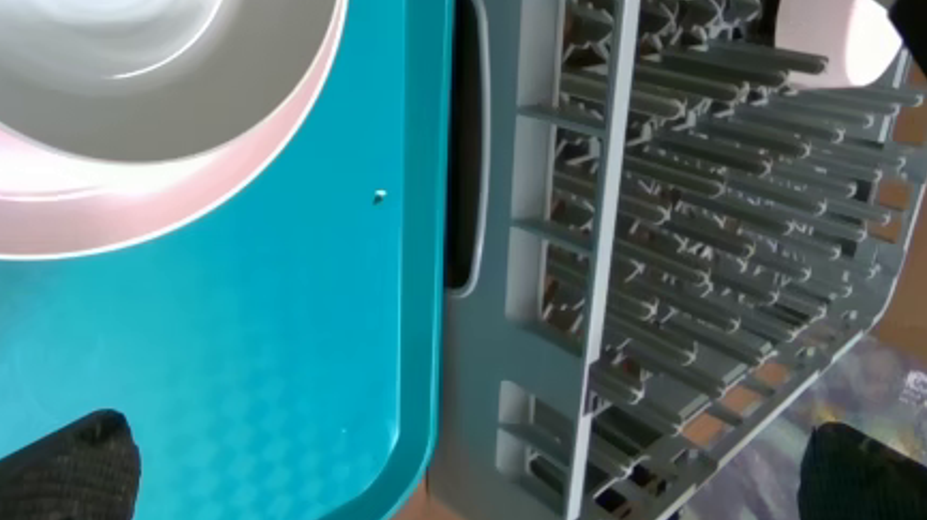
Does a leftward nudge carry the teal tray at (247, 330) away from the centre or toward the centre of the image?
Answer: Away from the centre.
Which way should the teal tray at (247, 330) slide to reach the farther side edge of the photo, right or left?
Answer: Right.
